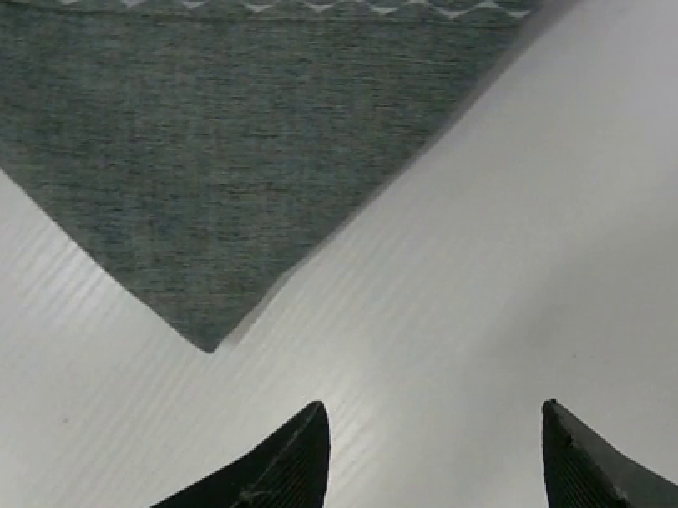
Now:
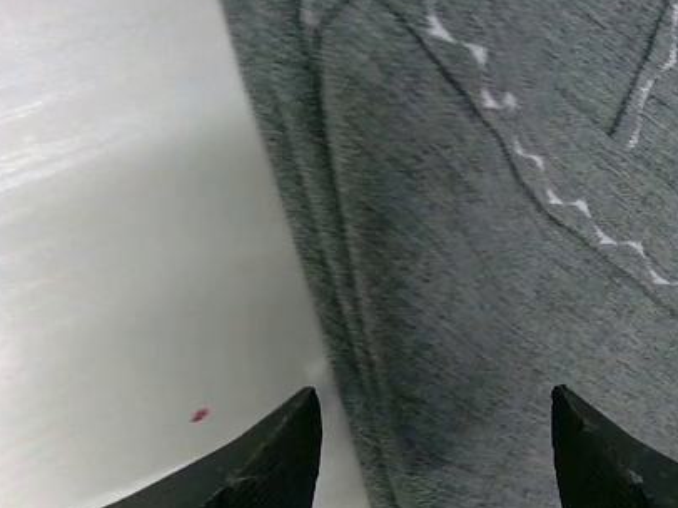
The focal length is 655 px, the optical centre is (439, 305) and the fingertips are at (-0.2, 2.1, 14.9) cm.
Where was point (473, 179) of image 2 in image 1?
out of view
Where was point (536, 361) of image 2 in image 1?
[123, 106]
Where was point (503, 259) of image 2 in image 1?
[45, 54]
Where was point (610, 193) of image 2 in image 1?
out of view
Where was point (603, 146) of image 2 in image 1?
out of view
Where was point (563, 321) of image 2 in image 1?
[132, 72]
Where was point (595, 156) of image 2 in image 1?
out of view
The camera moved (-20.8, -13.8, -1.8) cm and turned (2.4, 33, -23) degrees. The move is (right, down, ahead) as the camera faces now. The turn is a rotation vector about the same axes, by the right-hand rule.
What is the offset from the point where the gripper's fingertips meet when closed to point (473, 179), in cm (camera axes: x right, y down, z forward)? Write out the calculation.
Same point in image 1: out of view, so can't triangulate
Depth ≈ 13.3 cm
Right of the camera = (x − centre x) × depth ÷ focal length = (473 − 439) × 13.3 ÷ 655 = 0.7 cm
Down from the camera = (y − centre y) × depth ÷ focal length = (179 − 305) × 13.3 ÷ 655 = -2.6 cm
From the fingertips = (right, down, depth) − fingertips = (0.7, -2.6, 13.3) − (-0.2, 2.1, 14.9) = (0.9, -4.7, -1.6) cm
Between the fingers? no
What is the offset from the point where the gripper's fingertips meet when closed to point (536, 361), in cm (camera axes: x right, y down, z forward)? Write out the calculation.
Same point in image 1: (123, 106)
Lens distortion: small
With the camera's turn undone = (123, 106) rotated by (-2.4, -33, 23) degrees = (-385, -249)
Parallax in x = -385 − 536 = -921 px
Pixels from centre = -385 − 439 = -824 px
Depth = (focal length × move right − pixels from centre × move ahead) ÷ parallax = (655 × (-20.8) − (-824) × (-1.8)) ÷ (-921) = (-13624 − 1483.2) ÷ (-921) = -15107.2 ÷ (-921) = 16.4 cm
Right of the camera = (x − centre x) × depth ÷ focal length = (536 − 439) × 16.4 ÷ 655 = 2.4 cm
Down from the camera = (y − centre y) × depth ÷ focal length = (361 − 305) × 16.4 ÷ 655 = 1.4 cm
From the fingertips = (right, down, depth) − fingertips = (2.4, 1.4, 16.4) − (-0.2, 2.1, 14.9) = (2.6, -0.7, 1.5) cm
Between the fingers? maybe
